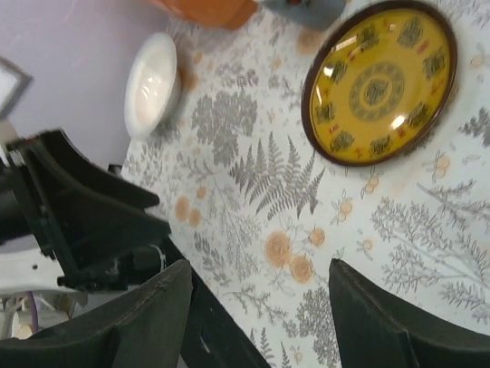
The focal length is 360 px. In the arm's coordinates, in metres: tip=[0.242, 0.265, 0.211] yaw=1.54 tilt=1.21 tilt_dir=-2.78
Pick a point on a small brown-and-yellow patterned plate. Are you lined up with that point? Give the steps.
Small brown-and-yellow patterned plate: at (380, 81)
Spot straight below the gripper: (433, 276)
Offset right in the image ≈ -0.029 m
Offset up in the image ≈ 0.177 m
Image right, in the arm's axes = (cos(yaw), sin(yaw)) = (cos(1.54), sin(1.54)) = (0.031, 1.000)
Image up, in the arm's axes = (-sin(yaw), cos(yaw)) = (-1.000, 0.031)
Move = offset right × image right + offset up × image up = -0.029 × (0.031, 1.000) + 0.177 × (-1.000, 0.031) = (-0.178, -0.024) m
Goal = tip + move = (0.242, 0.265) + (-0.178, -0.024) = (0.064, 0.241) m
Length of the move = √((-0.178)² + (-0.024)²) = 0.180 m
Lined up (within 0.02 m)? 0.180 ≥ 0.02, so no
